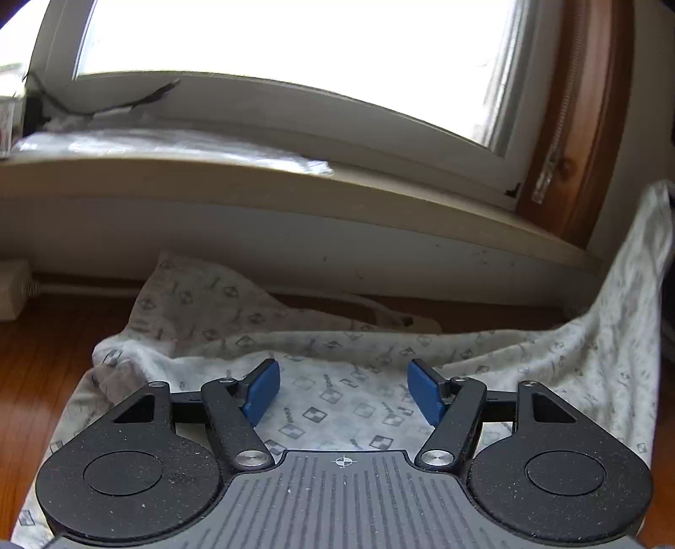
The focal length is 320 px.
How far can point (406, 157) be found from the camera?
1.122ft

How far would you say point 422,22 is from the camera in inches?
11.29

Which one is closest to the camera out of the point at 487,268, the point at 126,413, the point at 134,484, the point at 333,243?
the point at 134,484

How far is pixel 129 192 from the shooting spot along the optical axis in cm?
15.6

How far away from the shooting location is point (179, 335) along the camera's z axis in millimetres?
168

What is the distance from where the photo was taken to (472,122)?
37.3 cm

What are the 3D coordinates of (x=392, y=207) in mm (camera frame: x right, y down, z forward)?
(32, -58, 223)

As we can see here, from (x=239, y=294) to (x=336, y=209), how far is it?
86 mm

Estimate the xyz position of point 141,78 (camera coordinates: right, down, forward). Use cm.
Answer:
(-19.2, -19.6, 20.3)

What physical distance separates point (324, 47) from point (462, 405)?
35.8 cm

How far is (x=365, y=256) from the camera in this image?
280mm

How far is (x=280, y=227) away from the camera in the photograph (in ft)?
0.785

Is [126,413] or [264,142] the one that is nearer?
[126,413]

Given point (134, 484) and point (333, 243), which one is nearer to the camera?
point (134, 484)

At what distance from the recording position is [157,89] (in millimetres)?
214

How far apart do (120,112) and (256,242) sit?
181 millimetres

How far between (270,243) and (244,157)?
74 mm
